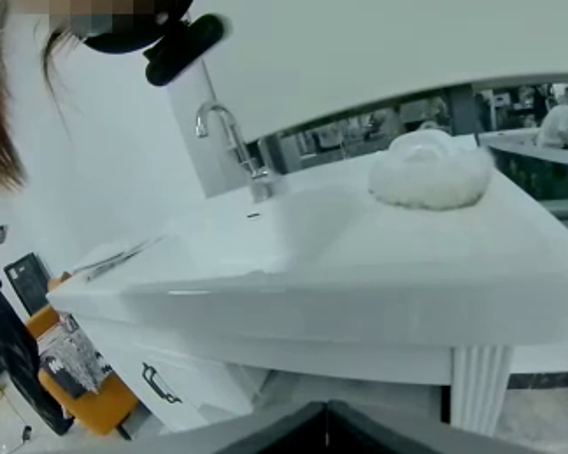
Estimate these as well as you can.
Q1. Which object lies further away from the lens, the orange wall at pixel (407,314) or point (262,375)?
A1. The camera can't see the orange wall from here.

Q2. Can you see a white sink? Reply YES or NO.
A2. YES.

